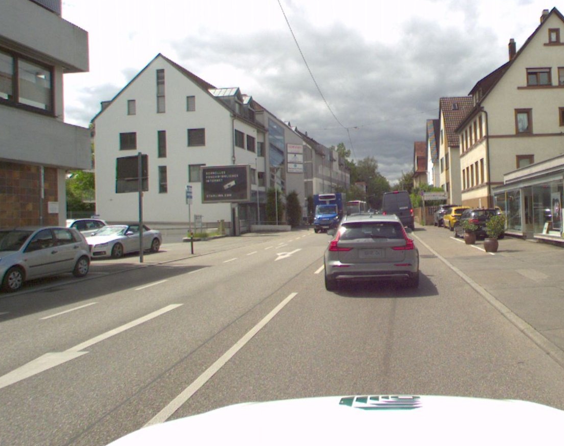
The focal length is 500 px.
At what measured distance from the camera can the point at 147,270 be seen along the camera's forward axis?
16.3m

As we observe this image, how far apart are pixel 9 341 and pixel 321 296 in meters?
4.62

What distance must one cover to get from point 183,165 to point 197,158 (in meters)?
1.48

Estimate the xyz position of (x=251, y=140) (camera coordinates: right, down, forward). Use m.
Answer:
(-2.58, -8.35, 51.51)

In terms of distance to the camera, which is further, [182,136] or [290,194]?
[290,194]

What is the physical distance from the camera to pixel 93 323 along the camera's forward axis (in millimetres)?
7984

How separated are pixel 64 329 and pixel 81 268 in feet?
25.6

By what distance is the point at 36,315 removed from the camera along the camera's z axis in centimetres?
925

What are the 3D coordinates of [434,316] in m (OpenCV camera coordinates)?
(2.23, 1.33, 6.89)

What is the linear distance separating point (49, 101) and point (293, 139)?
38913mm

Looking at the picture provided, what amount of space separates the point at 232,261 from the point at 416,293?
9.43 meters

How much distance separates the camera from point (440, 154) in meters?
52.1

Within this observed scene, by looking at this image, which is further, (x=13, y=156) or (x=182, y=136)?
(x=182, y=136)

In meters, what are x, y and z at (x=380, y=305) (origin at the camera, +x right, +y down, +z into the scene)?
(1.68, 1.34, 8.07)

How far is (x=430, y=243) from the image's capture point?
67.6 feet

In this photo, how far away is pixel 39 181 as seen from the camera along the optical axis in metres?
18.7

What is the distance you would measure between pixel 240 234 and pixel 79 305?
29.4 metres

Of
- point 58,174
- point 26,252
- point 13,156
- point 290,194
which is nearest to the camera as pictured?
point 26,252

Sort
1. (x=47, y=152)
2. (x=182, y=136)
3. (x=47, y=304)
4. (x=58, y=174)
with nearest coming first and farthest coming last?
(x=47, y=304) → (x=47, y=152) → (x=58, y=174) → (x=182, y=136)

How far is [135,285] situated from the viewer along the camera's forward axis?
12461mm

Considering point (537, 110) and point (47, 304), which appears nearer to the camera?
point (47, 304)

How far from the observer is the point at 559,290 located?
781cm

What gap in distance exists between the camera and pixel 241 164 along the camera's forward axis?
48502 millimetres
